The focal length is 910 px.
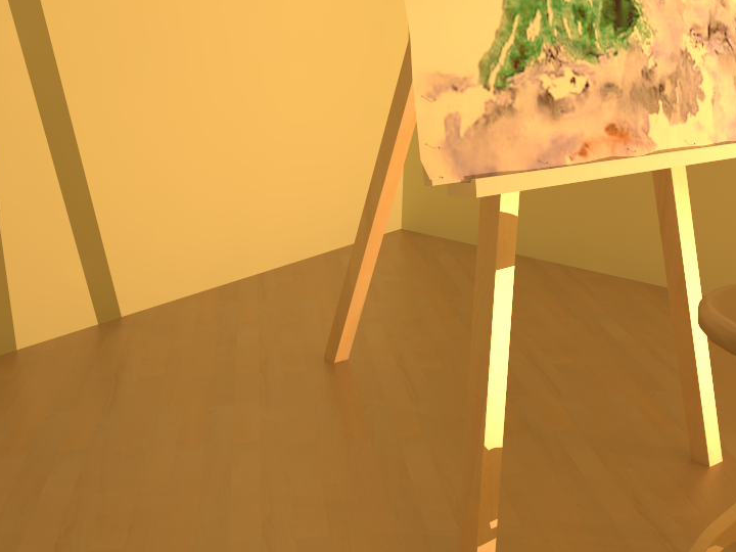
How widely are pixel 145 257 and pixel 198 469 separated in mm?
1094

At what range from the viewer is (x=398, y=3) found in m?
3.69

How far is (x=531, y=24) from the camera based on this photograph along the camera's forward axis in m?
1.54

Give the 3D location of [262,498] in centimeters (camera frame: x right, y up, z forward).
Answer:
(-22, -47, 191)

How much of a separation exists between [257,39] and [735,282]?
188 cm

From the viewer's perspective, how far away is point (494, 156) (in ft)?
4.91

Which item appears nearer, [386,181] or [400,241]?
[386,181]

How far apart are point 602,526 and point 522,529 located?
6.5 inches

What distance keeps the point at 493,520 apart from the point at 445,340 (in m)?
1.15

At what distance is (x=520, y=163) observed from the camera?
153 centimetres

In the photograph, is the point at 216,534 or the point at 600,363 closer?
the point at 216,534

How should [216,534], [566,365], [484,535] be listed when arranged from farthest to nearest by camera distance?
[566,365] → [216,534] → [484,535]

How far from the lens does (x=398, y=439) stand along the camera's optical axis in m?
2.17

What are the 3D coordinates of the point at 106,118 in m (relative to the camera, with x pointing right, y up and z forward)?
(-0.77, 0.47, 2.71)

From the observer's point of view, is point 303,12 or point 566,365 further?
point 303,12

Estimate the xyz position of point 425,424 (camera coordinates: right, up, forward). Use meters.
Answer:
(0.14, -0.37, 2.24)

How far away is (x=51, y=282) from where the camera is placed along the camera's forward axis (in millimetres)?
2677

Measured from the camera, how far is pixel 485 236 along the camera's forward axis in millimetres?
1619

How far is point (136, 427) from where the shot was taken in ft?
7.21

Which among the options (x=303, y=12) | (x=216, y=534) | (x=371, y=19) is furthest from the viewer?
(x=371, y=19)

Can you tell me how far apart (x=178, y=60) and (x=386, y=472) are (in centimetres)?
154

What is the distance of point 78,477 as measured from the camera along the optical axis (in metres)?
1.97

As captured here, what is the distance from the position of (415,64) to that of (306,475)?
1.00 meters
